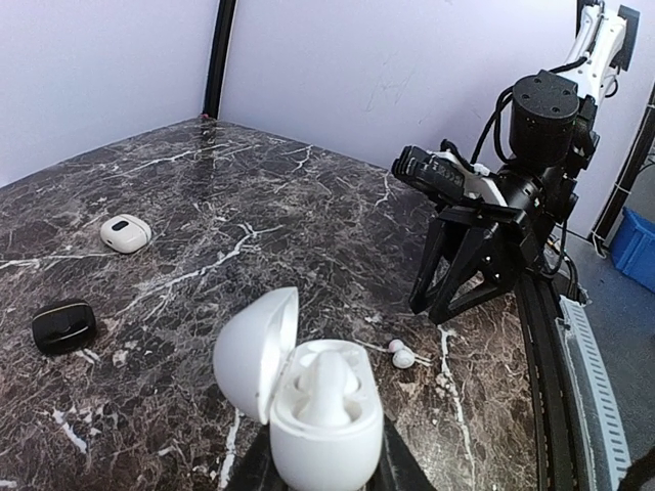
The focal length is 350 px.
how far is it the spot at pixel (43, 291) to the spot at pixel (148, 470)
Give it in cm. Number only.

19.4

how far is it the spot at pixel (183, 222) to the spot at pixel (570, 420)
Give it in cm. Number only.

46.4

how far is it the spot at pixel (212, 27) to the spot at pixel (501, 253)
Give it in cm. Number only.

82.2

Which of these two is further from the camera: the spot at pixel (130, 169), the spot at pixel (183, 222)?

spot at pixel (130, 169)

